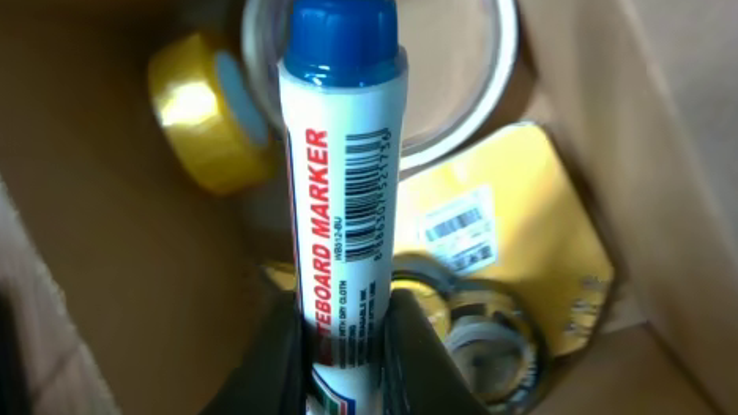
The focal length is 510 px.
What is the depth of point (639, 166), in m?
0.116
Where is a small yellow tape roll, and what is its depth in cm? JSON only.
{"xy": [208, 115], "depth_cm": 16.1}
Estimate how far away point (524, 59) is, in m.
0.180
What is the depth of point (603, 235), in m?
0.177
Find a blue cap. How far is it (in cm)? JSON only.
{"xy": [341, 54], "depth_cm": 5.6}
